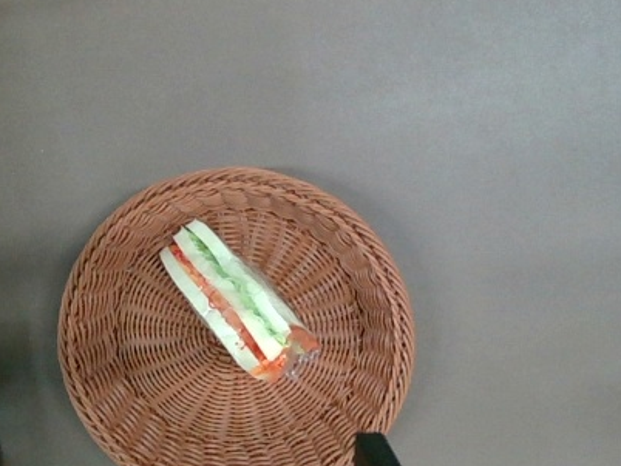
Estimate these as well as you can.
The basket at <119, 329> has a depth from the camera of 0.520 meters.
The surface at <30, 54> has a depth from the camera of 0.495 meters.
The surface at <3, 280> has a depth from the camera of 0.521 meters.
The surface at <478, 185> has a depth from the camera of 0.535 meters.
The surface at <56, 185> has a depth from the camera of 0.512 meters.
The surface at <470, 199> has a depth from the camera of 0.536 meters.
